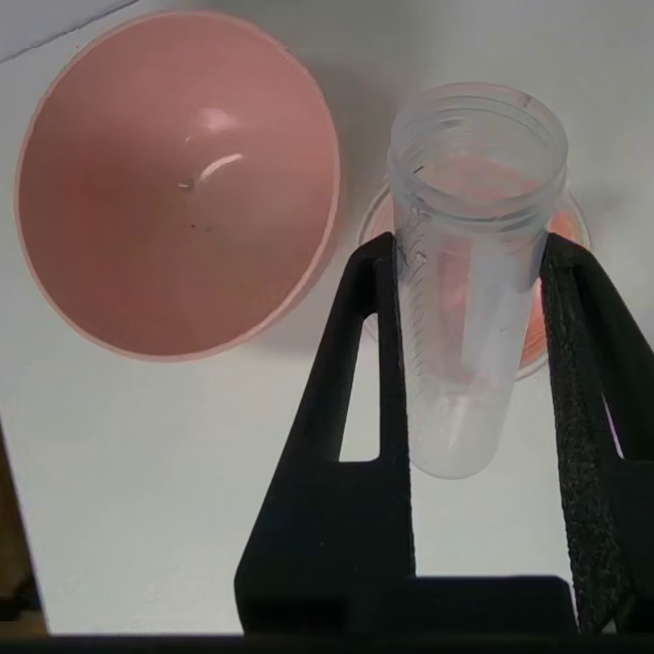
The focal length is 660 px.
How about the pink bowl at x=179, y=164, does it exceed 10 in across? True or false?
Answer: false
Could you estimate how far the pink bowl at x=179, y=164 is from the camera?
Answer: Roughly 13.5 in from the viewpoint.
